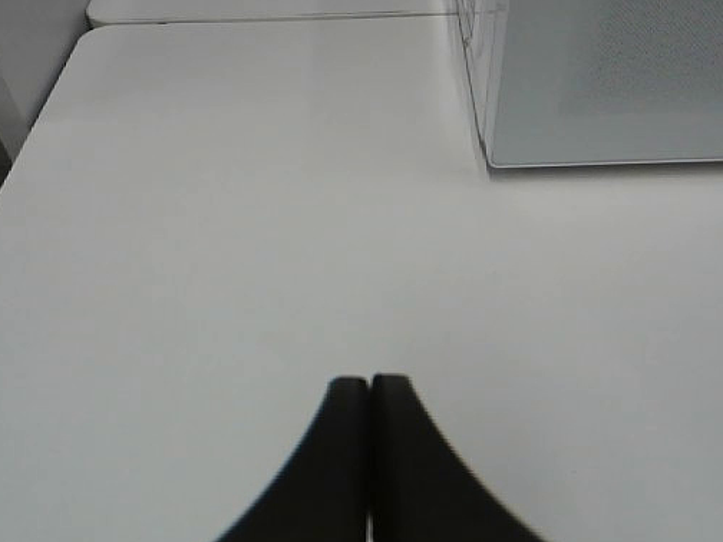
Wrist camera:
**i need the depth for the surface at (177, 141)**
About 58.6 centimeters

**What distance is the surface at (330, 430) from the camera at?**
About 9.8 centimeters

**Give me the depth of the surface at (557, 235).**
About 49.5 centimeters

